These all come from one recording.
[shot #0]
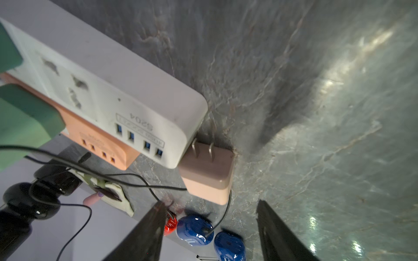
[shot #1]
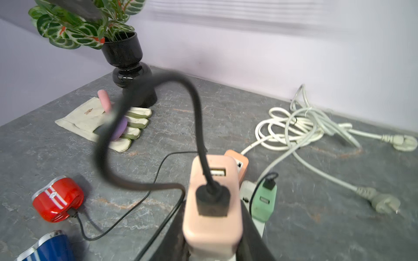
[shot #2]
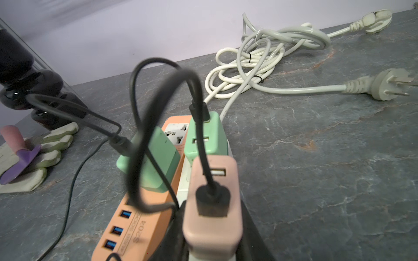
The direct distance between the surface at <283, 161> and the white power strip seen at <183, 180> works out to 10.7 centimeters.
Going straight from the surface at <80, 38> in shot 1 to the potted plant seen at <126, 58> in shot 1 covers 10.0 centimeters.
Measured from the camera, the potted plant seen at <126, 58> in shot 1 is 36.2 centimeters away.
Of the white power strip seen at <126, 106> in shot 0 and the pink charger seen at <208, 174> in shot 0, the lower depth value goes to the white power strip.
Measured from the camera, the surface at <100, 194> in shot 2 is 19.5 centimeters away.
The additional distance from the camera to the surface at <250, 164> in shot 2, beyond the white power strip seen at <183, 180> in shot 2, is 3.0 centimeters.
